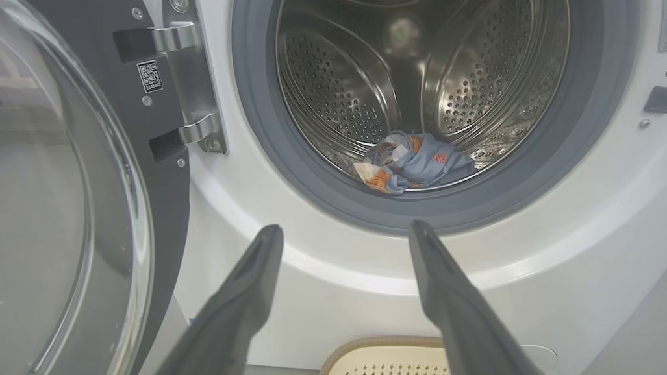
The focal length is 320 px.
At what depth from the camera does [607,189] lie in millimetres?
282

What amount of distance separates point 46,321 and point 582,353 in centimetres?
55.9

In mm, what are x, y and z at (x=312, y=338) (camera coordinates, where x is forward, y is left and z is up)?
(442, 29, -207)

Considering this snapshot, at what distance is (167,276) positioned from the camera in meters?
0.275

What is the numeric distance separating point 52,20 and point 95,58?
0.090 feet

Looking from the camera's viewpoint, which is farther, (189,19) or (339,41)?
(339,41)

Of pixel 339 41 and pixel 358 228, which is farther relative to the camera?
pixel 339 41

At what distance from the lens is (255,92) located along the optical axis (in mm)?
274

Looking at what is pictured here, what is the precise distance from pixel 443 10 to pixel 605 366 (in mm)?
641

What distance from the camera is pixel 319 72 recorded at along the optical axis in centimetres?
52.9

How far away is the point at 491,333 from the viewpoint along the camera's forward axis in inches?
2.40

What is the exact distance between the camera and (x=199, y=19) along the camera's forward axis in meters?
0.245

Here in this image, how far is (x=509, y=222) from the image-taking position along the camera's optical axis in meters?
0.321

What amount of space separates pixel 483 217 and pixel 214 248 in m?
0.293

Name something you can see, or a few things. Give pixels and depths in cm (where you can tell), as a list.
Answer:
- glass bowl [10,207]
- steel drum [406,65]: 54.1 cm

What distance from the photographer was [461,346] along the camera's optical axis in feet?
0.209

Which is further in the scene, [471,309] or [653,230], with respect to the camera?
[653,230]

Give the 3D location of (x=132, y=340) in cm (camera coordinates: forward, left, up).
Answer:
(16.2, 9.9, -7.6)
